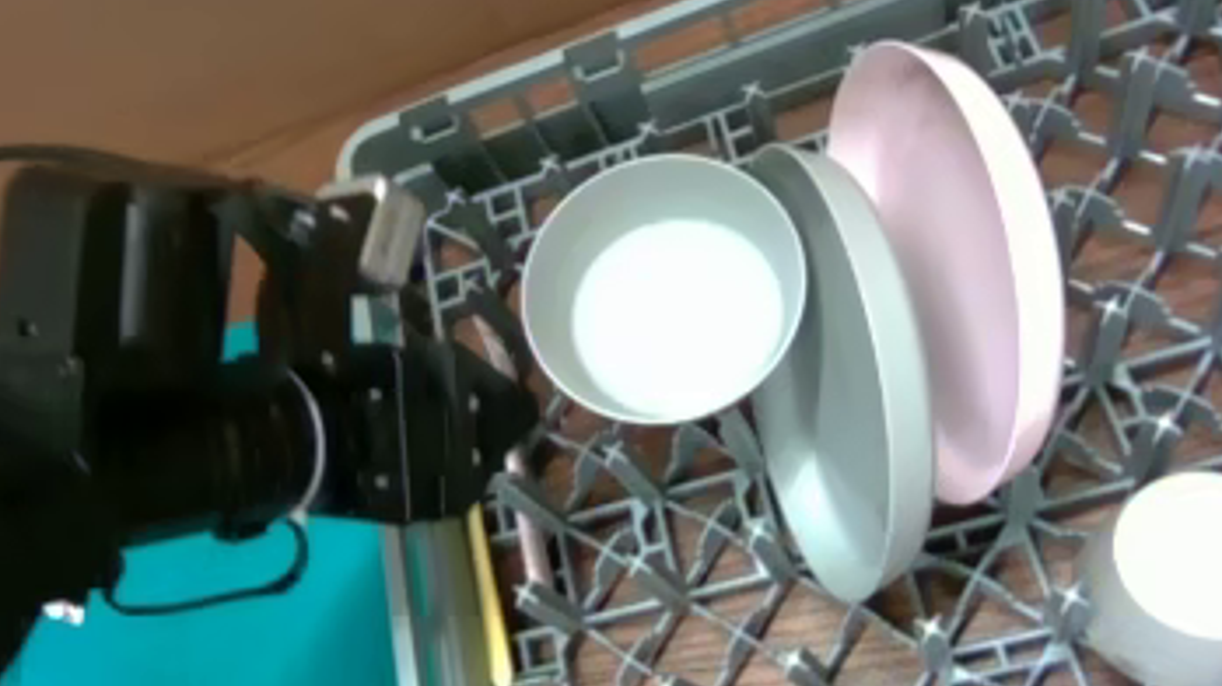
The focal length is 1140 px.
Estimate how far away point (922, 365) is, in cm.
37.2
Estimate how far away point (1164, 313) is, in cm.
50.1
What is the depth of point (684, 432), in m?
0.570
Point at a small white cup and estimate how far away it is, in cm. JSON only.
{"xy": [1195, 565], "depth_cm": 38.2}
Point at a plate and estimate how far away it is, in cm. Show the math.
Pixel: (845, 418)
Opposite edges: (824, 159), (855, 598)
Span in the image = sqrt((855 - 824)^2 + (598 - 159)^2) = 440 px
Real span: about 17.2 cm
Depth = focal length * real span / span in the image = 1140 * 17.2 / 440 = 44.6 cm
